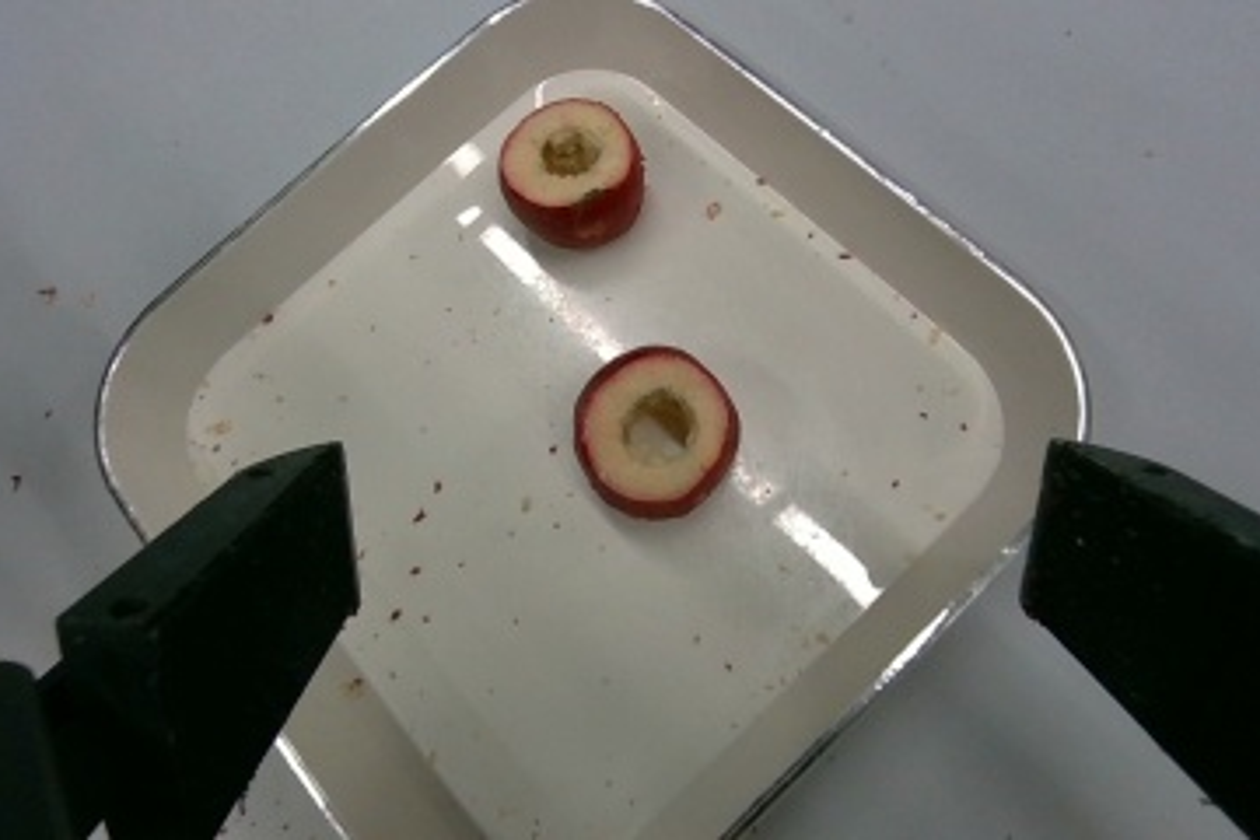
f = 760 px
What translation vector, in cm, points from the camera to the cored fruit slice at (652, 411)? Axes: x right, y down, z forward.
(0.6, -0.1, 13.8)
